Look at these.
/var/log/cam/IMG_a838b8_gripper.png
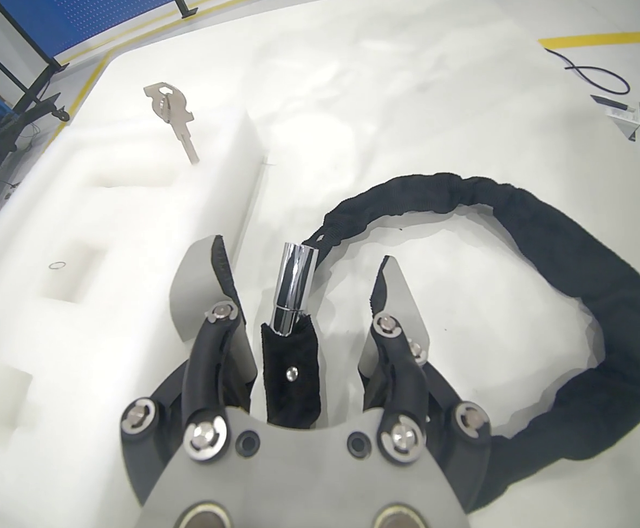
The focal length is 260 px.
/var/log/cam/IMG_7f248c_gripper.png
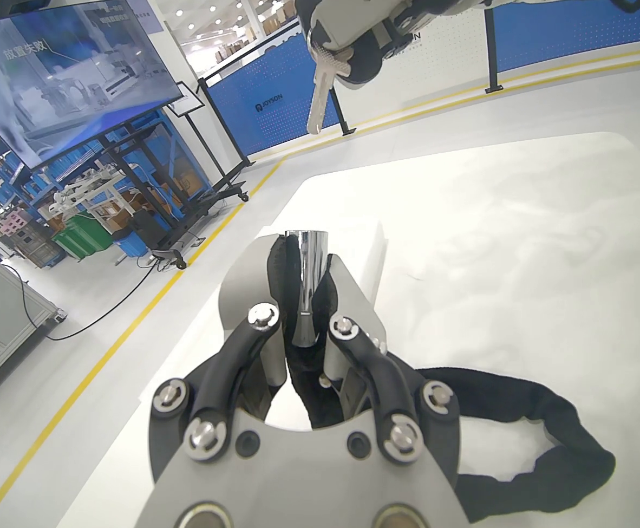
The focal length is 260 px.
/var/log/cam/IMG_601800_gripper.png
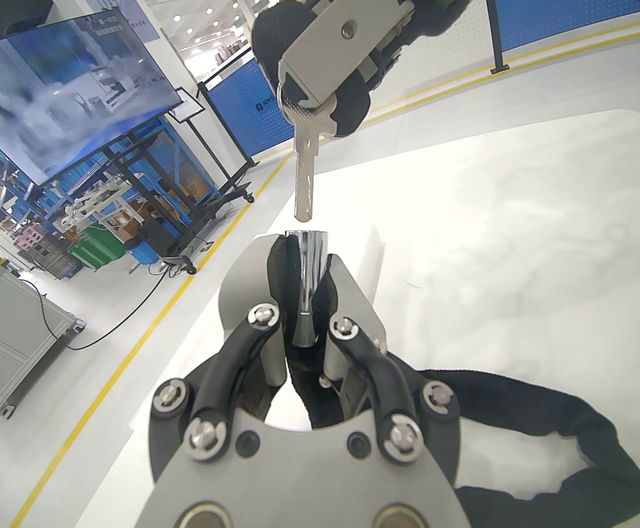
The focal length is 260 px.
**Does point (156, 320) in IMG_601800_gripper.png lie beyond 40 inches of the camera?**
Yes.

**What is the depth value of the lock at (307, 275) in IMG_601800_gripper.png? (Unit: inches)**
Approx. 4.8 inches.

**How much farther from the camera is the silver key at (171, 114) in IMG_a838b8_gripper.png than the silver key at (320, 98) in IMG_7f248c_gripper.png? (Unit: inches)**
1.3 inches.

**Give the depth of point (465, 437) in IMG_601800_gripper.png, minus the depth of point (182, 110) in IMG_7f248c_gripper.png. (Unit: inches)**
-84.1 inches.

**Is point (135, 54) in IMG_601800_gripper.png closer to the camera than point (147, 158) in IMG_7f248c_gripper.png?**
Yes.

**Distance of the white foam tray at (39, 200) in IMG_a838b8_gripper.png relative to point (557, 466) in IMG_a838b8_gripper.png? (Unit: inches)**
Approx. 16.4 inches.

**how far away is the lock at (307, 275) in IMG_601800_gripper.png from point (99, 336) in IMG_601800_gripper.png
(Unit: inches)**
Approx. 105.1 inches.

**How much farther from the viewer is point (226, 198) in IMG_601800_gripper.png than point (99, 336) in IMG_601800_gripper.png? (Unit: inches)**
Approx. 22.7 inches.

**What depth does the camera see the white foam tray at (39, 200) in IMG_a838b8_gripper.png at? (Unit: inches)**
Approx. 8.2 inches.

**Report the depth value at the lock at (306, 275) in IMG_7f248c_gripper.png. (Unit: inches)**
Approx. 4.6 inches.

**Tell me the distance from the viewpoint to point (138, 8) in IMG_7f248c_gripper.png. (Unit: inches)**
Approx. 87.7 inches.

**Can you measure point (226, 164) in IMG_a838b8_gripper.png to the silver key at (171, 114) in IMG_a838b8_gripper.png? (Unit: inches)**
Approx. 1.9 inches.

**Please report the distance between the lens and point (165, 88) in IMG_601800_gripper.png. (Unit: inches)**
Approx. 80.5 inches.

